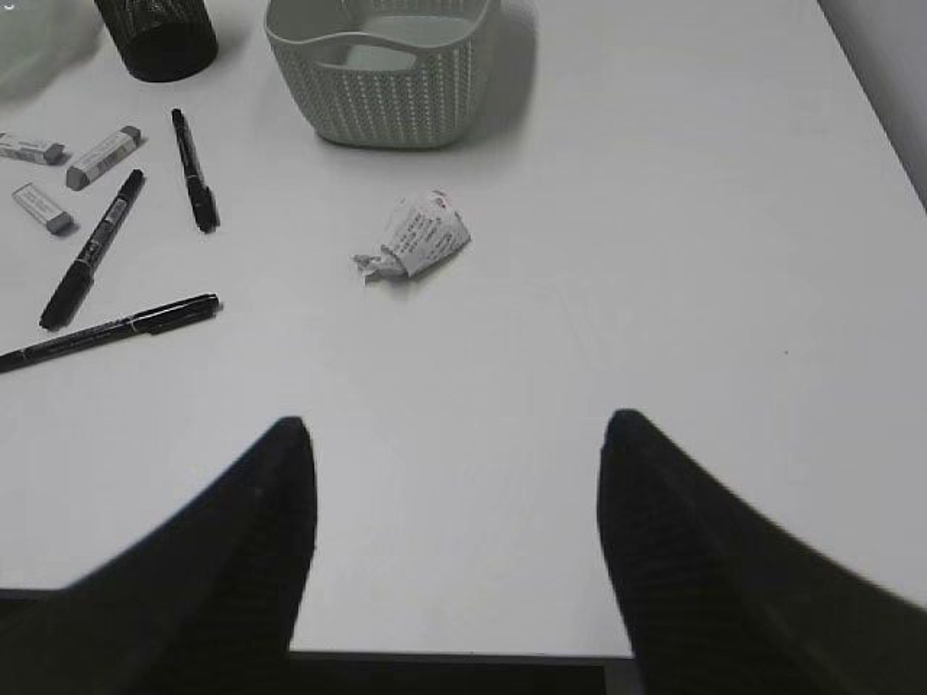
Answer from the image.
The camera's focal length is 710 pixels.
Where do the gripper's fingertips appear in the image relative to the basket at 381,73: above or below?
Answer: Below.
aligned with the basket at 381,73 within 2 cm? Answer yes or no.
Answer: No.
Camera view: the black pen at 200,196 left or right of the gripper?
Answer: left
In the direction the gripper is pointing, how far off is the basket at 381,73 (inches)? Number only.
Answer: 15.0
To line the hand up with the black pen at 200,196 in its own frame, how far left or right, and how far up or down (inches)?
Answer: left: 6.6 and down: 2.0
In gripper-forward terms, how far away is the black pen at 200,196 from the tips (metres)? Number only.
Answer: 0.382
